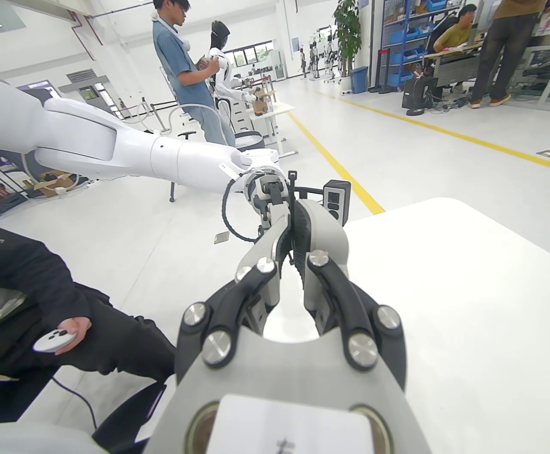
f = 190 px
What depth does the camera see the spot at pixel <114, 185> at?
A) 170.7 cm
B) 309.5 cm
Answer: B
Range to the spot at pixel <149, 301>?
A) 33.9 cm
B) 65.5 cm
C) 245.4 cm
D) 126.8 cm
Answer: D
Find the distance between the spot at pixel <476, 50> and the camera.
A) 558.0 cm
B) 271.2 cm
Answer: B
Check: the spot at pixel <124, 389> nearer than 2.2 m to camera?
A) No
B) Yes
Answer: B
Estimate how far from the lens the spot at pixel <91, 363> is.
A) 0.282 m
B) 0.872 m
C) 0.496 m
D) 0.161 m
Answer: C
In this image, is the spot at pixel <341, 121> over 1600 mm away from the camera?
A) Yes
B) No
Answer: A
